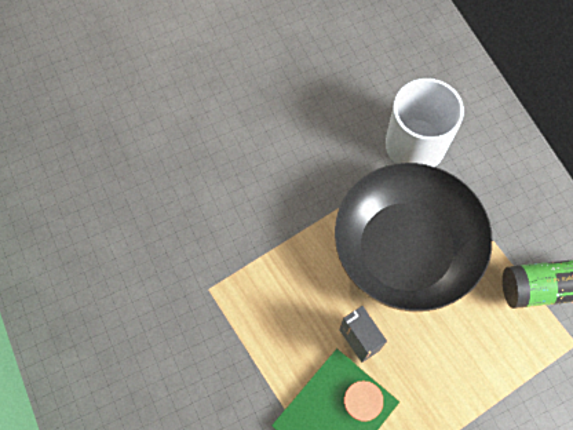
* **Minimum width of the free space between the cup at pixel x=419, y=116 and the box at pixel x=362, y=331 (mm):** 219
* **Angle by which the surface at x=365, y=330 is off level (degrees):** 0
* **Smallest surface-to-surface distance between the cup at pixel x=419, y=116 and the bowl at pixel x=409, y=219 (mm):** 13
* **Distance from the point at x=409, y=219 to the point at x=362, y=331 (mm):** 189
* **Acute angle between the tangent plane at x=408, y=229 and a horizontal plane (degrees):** 0
